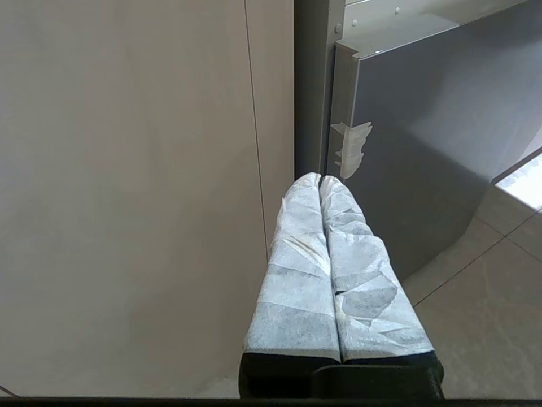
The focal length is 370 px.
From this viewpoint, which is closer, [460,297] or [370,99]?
[370,99]

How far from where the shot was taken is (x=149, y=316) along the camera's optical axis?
2.162 ft

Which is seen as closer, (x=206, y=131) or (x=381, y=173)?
(x=206, y=131)

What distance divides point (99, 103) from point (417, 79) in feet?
1.399

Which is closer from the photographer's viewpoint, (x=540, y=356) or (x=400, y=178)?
(x=400, y=178)

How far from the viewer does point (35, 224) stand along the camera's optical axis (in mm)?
433

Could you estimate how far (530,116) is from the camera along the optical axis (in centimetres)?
118.3

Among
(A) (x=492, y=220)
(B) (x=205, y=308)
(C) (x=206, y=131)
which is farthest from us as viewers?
(A) (x=492, y=220)

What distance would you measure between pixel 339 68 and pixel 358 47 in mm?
35

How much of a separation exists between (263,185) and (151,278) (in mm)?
234

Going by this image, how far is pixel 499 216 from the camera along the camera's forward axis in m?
1.353

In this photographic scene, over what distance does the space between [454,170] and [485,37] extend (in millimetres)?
329

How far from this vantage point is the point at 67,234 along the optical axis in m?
0.465

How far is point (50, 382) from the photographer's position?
62.1 cm

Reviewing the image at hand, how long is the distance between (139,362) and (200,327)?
129 mm

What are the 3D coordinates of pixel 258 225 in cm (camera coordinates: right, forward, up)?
(-2.2, 67.7, -4.0)

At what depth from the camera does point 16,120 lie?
0.356 m

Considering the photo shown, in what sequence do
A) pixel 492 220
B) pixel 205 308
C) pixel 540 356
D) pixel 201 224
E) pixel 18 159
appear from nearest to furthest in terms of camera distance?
pixel 18 159 < pixel 201 224 < pixel 205 308 < pixel 540 356 < pixel 492 220

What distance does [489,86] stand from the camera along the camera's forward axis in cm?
68.9

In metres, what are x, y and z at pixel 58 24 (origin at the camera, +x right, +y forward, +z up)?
(-0.182, 0.325, 0.153)

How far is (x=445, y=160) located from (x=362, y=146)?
0.318m

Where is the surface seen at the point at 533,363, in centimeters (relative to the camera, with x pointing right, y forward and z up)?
(71.8, 97.7, -43.8)

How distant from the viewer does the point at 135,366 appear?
732mm
